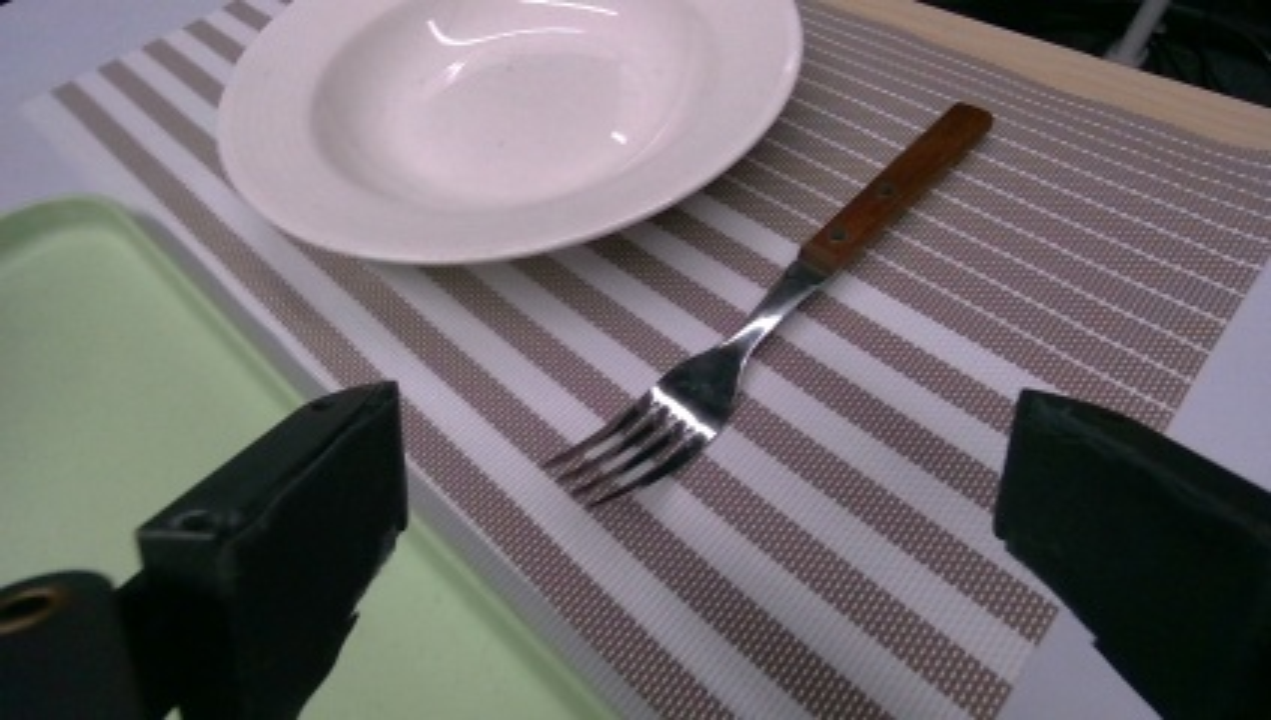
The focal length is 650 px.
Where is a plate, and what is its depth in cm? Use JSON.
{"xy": [451, 130], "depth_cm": 25.9}
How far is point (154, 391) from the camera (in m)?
0.208
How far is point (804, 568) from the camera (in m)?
0.162
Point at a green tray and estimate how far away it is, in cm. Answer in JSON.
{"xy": [142, 391], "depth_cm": 20.8}
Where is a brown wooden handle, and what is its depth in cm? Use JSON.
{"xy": [963, 124], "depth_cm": 23.0}
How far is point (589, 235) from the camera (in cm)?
18.1
